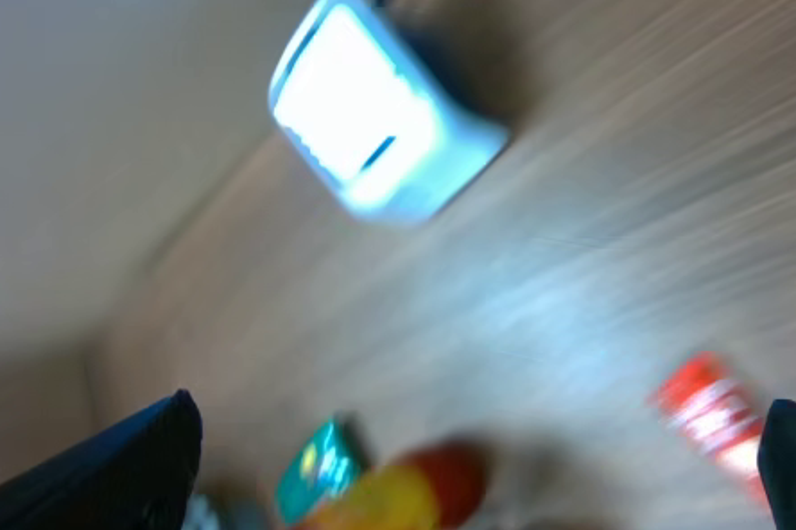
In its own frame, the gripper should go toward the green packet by 12.7 cm left and 31.1 cm down.
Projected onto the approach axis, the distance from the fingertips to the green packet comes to 26.7 cm.
